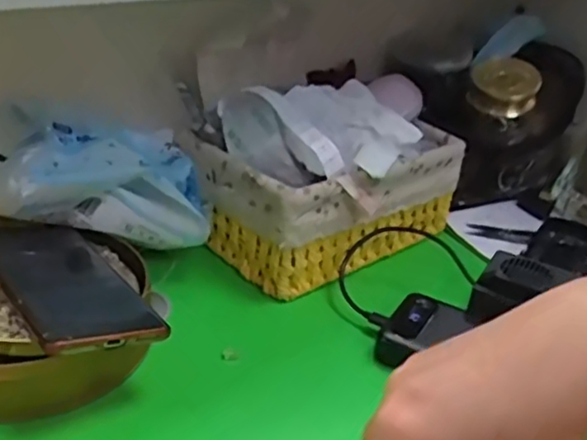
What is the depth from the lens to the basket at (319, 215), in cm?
59.6
